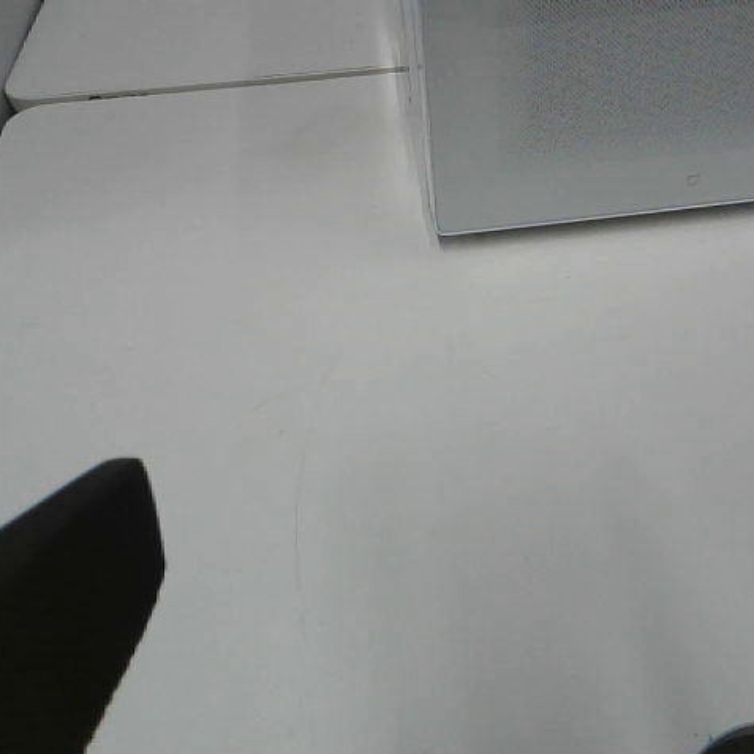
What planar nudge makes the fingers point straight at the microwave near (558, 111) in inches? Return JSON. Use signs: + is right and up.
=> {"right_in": 2.4, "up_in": 1.4}
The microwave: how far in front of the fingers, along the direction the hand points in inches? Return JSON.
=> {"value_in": 15.3}
